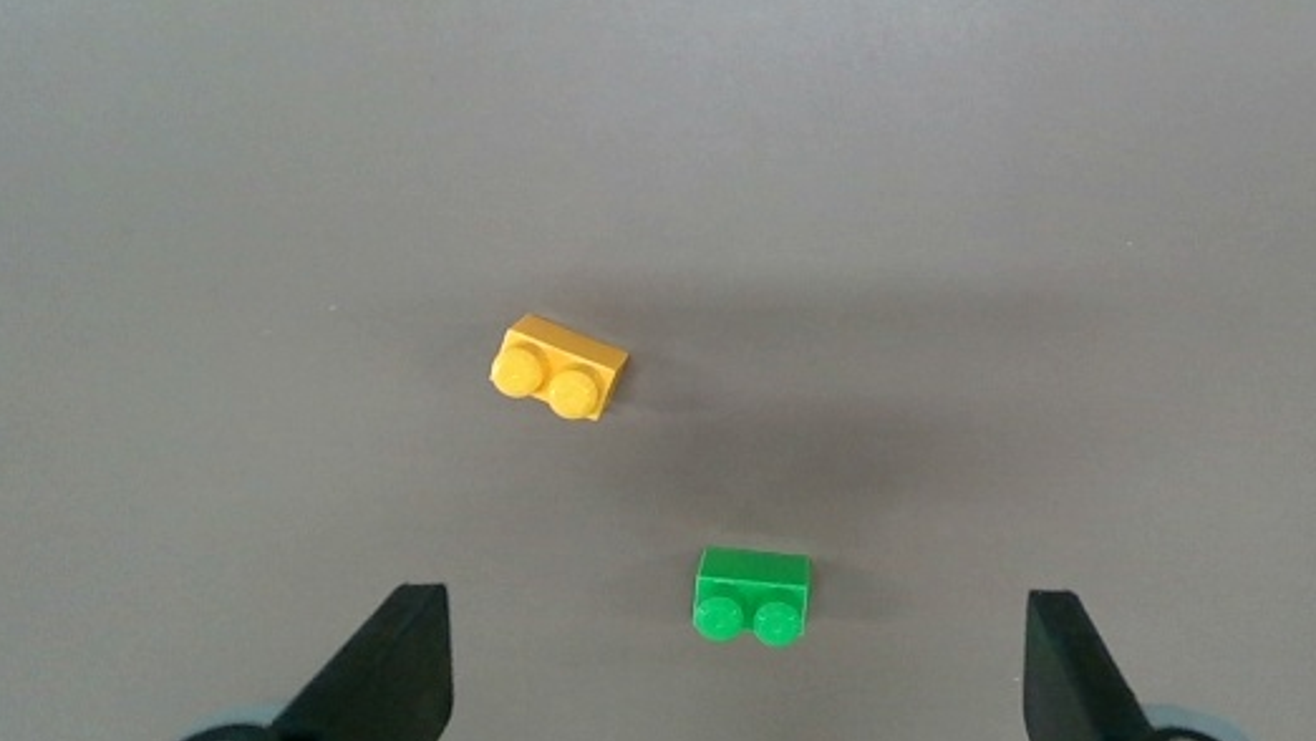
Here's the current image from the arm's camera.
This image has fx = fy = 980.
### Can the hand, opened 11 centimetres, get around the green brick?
yes

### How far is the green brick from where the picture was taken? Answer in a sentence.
The camera is separated from the green brick by 54.0 centimetres.

